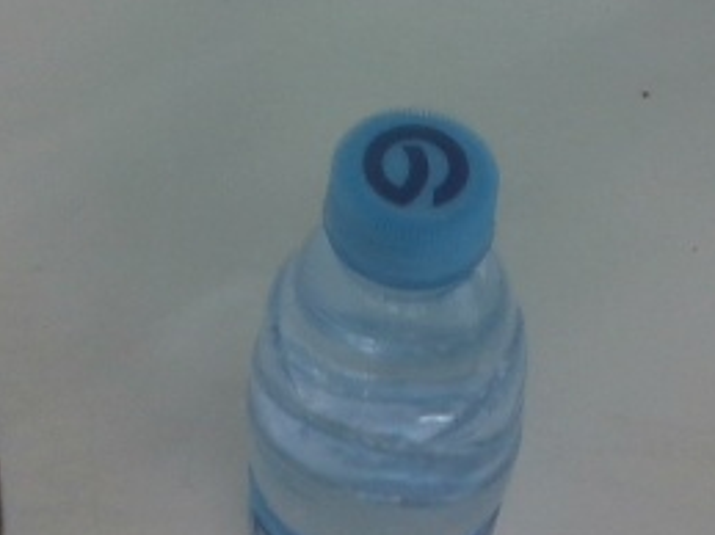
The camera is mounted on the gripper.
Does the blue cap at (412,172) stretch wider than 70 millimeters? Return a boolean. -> false
